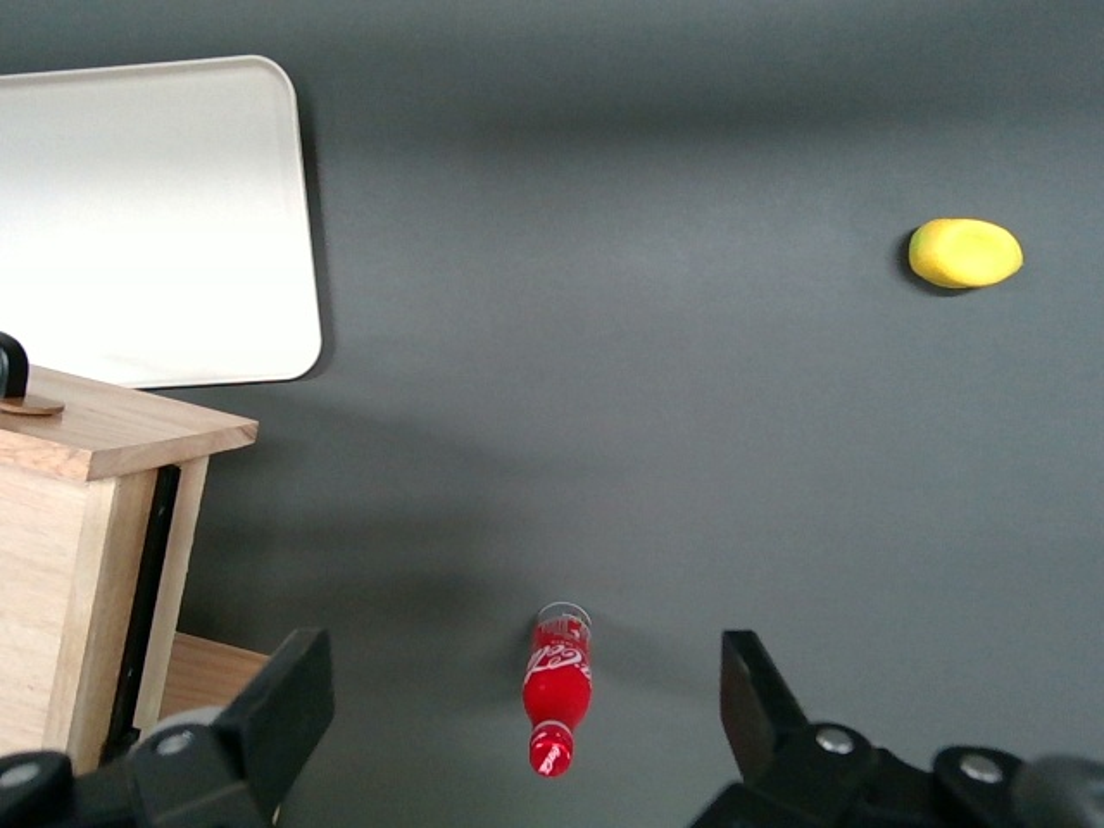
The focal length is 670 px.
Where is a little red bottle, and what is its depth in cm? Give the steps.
Pixel: (558, 673)
Edges: (523, 690), (590, 690)
Size in pixels = 590 - 523 = 67 px
True size ~ 5.0 cm
Depth = focal length * true size / size in pixels = 670 * 5.0 / 67 = 50.0 cm
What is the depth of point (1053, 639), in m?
0.59
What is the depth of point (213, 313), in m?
0.58
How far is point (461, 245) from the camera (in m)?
0.57
